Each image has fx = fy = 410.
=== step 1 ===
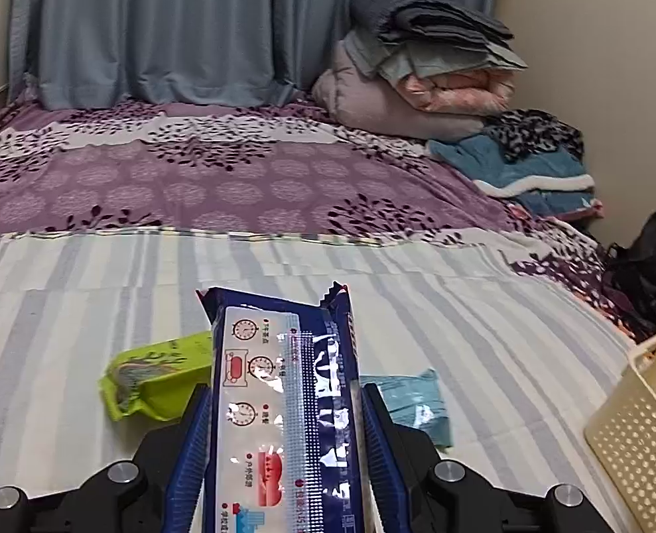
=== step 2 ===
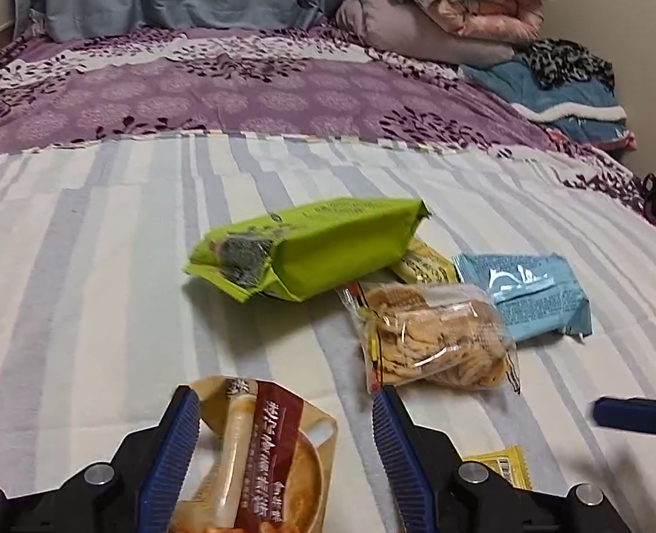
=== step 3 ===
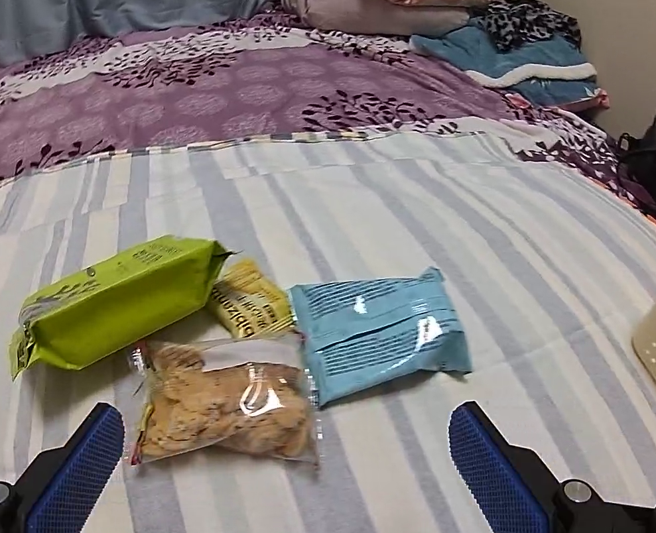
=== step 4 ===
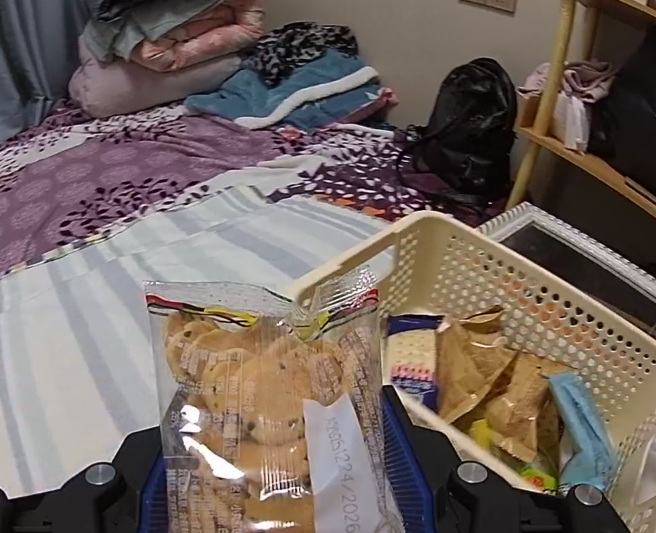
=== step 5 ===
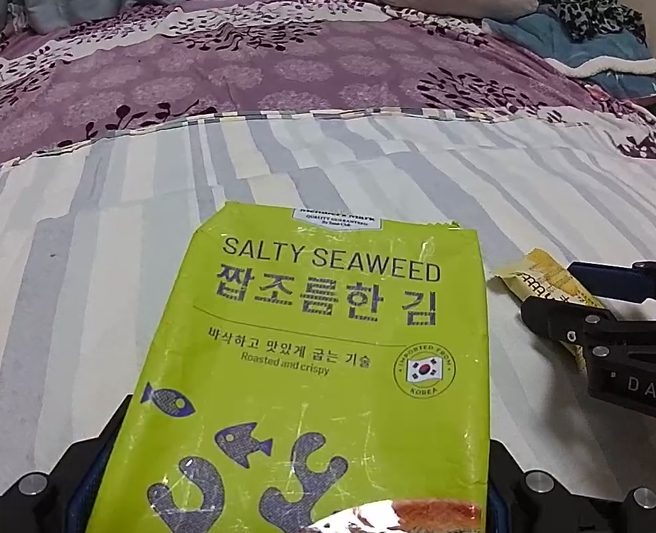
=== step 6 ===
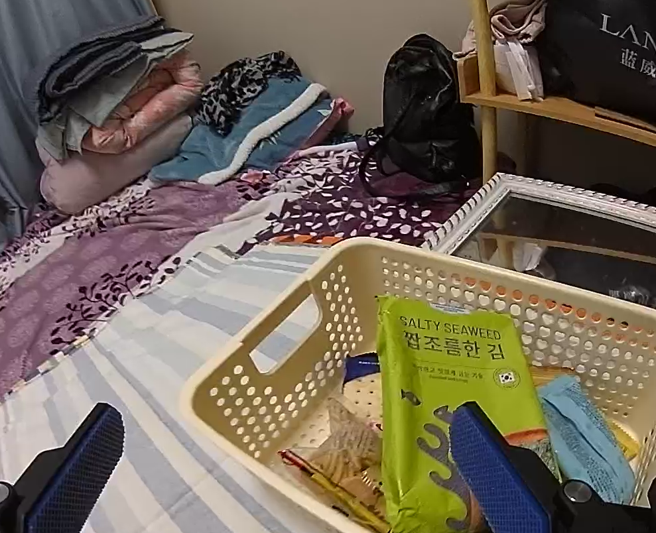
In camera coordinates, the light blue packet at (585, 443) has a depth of 18.3 cm.
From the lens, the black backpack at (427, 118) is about 74.8 cm away.
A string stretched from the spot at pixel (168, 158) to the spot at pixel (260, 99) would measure 37.3 cm.
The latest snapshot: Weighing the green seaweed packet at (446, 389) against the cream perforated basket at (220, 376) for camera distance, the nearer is the green seaweed packet.
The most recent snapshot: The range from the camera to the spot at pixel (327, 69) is 113.7 cm.
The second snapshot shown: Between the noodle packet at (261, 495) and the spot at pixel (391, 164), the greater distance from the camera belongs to the spot at pixel (391, 164).
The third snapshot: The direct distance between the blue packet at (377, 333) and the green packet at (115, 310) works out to 14.7 cm.
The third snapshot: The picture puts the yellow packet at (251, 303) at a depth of 25.3 cm.
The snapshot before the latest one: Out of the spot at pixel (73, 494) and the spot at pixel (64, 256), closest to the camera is the spot at pixel (73, 494).
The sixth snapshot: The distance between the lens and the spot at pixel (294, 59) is 118.4 cm.
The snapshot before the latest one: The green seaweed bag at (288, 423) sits 8.1 cm from the camera.
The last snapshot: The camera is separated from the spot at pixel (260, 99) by 113.8 cm.
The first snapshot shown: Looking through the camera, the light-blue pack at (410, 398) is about 31.9 cm away.
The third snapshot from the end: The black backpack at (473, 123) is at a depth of 79.9 cm.
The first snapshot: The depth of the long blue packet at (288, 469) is 9.6 cm.
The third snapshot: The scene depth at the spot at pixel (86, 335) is 18.4 cm.
